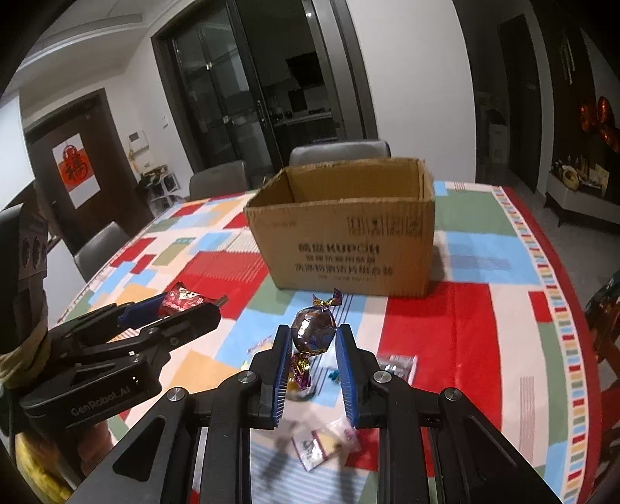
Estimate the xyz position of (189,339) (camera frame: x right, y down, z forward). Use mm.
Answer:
(-71, 41, 119)

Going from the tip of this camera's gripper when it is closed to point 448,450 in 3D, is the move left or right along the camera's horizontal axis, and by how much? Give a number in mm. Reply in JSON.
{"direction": "right", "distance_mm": 36}

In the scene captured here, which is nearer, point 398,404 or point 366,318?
point 398,404

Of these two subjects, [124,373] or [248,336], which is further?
[248,336]

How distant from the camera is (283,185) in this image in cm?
39.1

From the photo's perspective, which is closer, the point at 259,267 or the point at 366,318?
the point at 366,318

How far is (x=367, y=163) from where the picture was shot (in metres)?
0.342

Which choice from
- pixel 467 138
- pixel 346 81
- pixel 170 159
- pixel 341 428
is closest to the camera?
pixel 341 428

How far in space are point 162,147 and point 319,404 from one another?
242.5 cm

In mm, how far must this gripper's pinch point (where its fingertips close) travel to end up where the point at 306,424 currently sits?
157

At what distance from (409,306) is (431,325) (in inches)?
1.74

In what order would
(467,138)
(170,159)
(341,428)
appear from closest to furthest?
1. (341,428)
2. (467,138)
3. (170,159)

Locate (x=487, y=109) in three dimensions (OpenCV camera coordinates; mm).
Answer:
(2347, -2116, 2035)

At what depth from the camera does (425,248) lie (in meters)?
0.248

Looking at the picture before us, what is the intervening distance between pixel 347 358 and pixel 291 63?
394.7 centimetres

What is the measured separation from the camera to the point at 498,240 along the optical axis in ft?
1.150

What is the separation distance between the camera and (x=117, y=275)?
625mm

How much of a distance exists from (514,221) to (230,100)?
1869mm

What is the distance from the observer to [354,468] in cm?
16.7

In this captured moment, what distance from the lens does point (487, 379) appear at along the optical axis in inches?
7.59

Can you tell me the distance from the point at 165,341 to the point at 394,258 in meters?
0.247

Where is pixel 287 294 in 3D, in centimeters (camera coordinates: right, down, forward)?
(-4.1, 4.4, 37.6)

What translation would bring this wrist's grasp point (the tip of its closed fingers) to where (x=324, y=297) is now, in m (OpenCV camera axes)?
(0.015, 0.009, 0.223)

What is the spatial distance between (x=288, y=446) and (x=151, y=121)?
2.532 m

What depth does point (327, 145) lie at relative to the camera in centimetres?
74.1

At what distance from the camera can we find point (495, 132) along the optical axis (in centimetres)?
209.5

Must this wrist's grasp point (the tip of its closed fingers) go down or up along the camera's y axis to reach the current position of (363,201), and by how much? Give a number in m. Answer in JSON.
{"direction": "up", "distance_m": 0.104}
